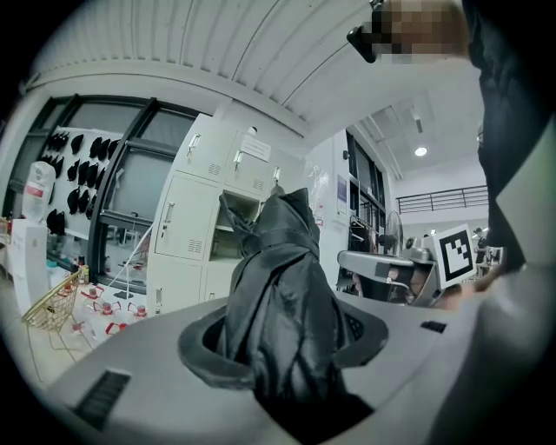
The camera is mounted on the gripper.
Question: Need the closer of the spot at (381,130) and the spot at (180,143) to the camera.
Options: the spot at (180,143) | the spot at (381,130)
Answer: the spot at (180,143)

Question: Camera distance of the spot at (222,264)?
Options: 0.3 m | 0.7 m
Answer: 0.7 m

Question: What's the depth to the spot at (335,195)?
Options: 2.1 m | 0.7 m | 1.2 m
Answer: 2.1 m

Question: Which is nearer to us in this shot, the spot at (243,136) or the spot at (280,212)?
Options: the spot at (280,212) | the spot at (243,136)
Answer: the spot at (280,212)

Question: Looking at this photo, what's the depth of the spot at (379,191)?
Options: 8.8 m | 4.6 m | 16.7 m | 2.4 m
Answer: 4.6 m

